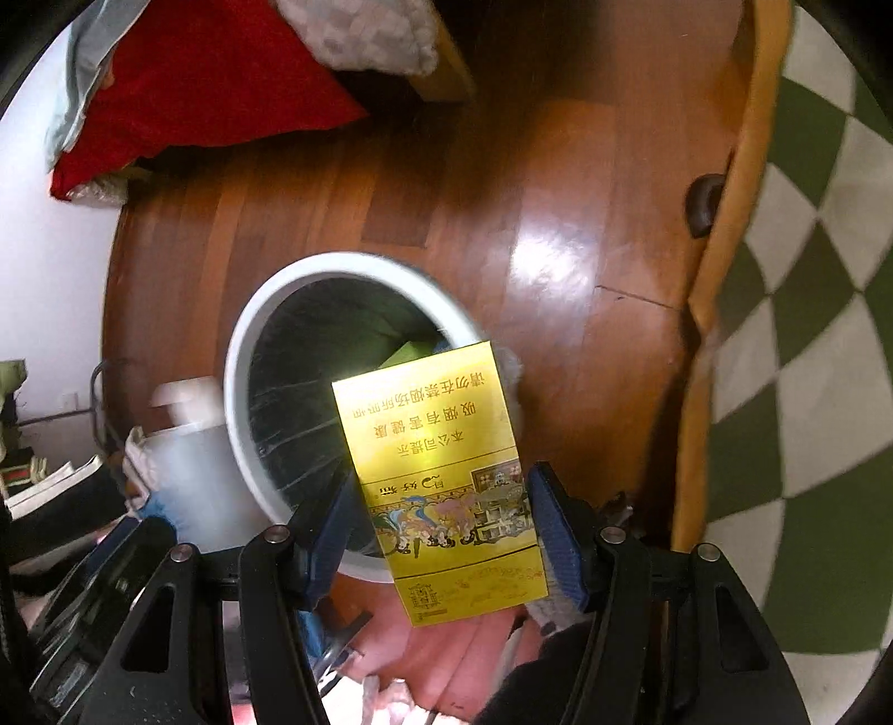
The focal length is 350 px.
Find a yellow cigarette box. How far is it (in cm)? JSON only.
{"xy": [440, 474], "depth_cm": 11.1}
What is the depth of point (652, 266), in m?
0.371
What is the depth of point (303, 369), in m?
0.327
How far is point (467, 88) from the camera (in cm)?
39.8
